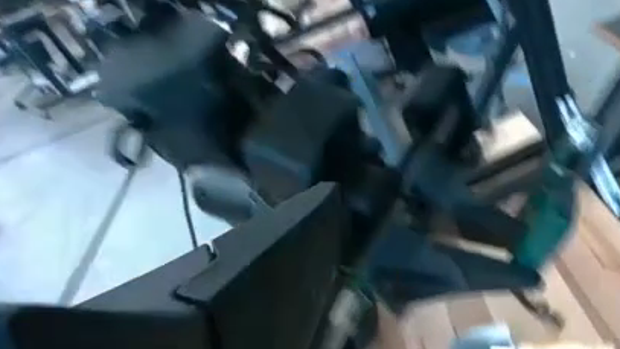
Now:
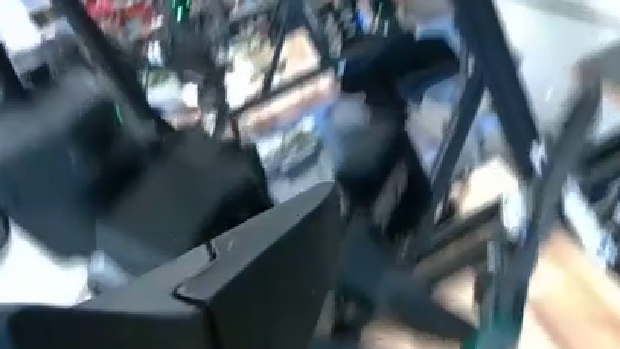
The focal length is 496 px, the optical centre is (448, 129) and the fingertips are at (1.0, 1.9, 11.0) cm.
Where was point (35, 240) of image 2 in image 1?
[166, 149]
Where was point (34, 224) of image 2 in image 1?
[168, 136]
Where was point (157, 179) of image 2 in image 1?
[281, 103]
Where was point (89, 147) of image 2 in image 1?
[217, 75]
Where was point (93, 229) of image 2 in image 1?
[231, 141]
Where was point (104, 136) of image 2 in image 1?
[224, 66]
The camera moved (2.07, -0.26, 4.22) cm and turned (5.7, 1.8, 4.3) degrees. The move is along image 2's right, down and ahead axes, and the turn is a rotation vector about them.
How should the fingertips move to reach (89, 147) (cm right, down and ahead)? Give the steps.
Match in image 1: (217, 75)
Lens distortion: small
Without the rotation = (217, 75) rotated by (-5.7, -1.8, -4.3) degrees = (197, 142)
Disparity in x = 197 - 89 = 108 px
Pixels from centre = 197 - 448 = -251 px
Depth = (focal length * move right - pixels from centre * move ahead) / disparity = (496 * 2.07 - (-251) * 4.22) / 108 = (1026.72 - (-1059.22)) / 108 = 2085.94 / 108 = 19.3 cm
Right of the camera ≈ -14.1 cm
Down from the camera ≈ 0.7 cm
From the fingertips = (right, down, depth) - fingertips = (-14.1, 0.7, 19.3) - (1.0, 1.9, 11.0) = (-15.1, -1.2, 8.3) cm
Between the fingers? no
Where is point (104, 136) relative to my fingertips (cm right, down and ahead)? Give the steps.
Match in image 1: (224, 66)
Lens distortion: small
Without the rotation = (224, 66) rotated by (-5.7, -1.8, -4.3) degrees = (204, 133)
Disparity in x = 204 - 104 = 100 px
Pixels from centre = 204 - 448 = -244 px
Depth = (focal length * move right - pixels from centre * move ahead) / disparity = (496 * 2.07 - (-244) * 4.22) / 100 = (1026.72 - (-1029.68)) / 100 = 2056.4 / 100 = 20.6 cm
Right of the camera ≈ -14.5 cm
Down from the camera ≈ 0.3 cm
From the fingertips = (right, down, depth) - fingertips = (-14.5, 0.3, 20.6) - (1.0, 1.9, 11.0) = (-15.5, -1.6, 9.6) cm
Between the fingers? no
